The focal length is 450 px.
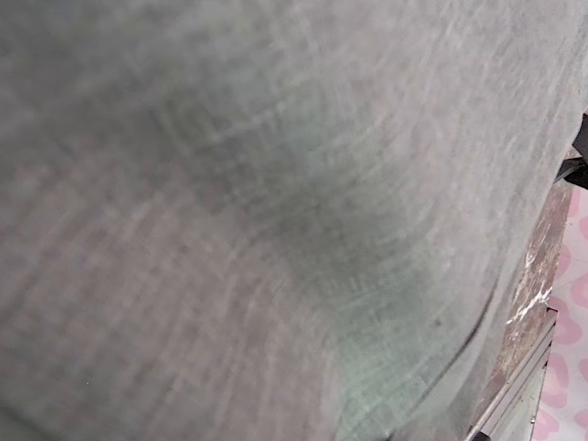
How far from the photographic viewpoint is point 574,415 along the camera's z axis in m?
0.586

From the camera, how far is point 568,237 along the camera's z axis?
52.8 centimetres

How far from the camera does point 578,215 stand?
1.689ft

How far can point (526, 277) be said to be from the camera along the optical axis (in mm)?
404

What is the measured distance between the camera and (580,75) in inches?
7.51
